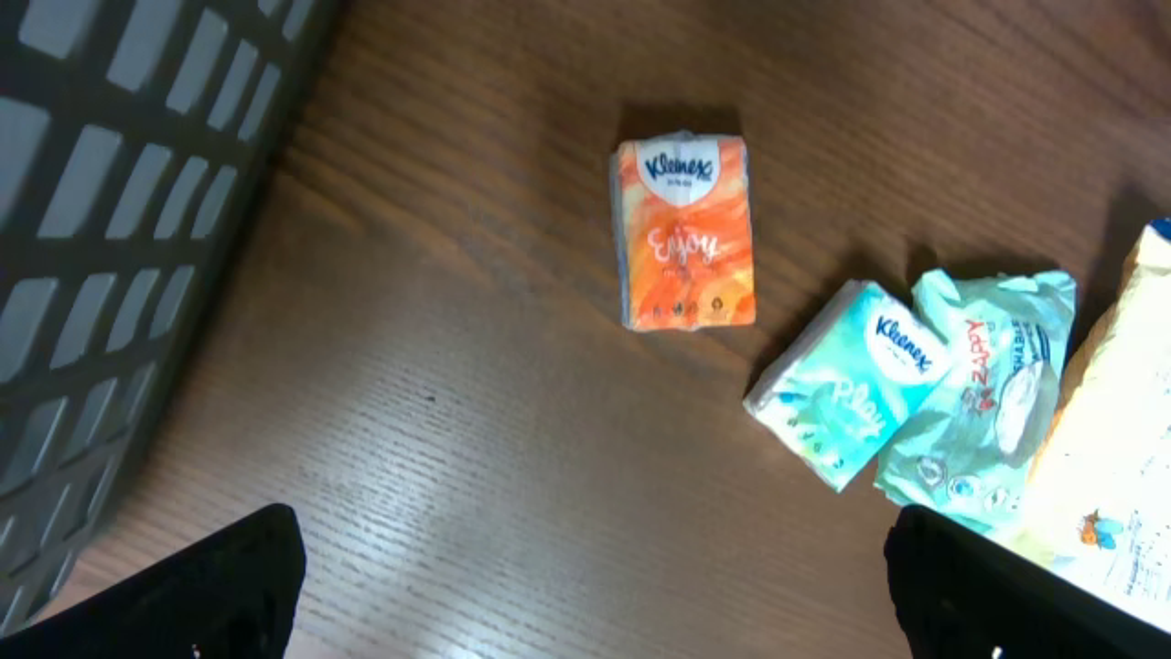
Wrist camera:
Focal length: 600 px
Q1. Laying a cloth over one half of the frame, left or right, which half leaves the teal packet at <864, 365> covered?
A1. right

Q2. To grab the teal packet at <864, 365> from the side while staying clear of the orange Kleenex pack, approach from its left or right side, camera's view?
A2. right

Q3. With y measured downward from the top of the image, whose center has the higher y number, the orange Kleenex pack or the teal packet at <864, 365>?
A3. the teal packet

